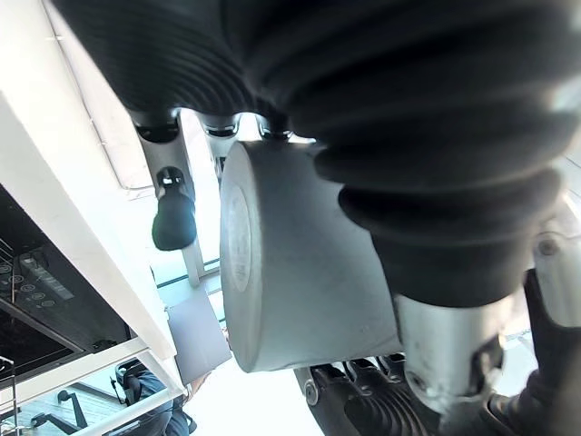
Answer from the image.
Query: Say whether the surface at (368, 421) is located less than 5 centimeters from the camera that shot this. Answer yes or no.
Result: no
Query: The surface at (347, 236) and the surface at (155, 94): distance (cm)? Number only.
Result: 7.2
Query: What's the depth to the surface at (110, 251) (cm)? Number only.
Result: 33.3
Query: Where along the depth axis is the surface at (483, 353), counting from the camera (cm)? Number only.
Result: 7.1
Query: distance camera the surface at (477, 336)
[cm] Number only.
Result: 7.0
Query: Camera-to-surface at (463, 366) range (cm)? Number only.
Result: 7.3
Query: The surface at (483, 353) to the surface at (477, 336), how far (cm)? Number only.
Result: 0.6
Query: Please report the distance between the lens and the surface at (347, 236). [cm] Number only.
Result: 9.0
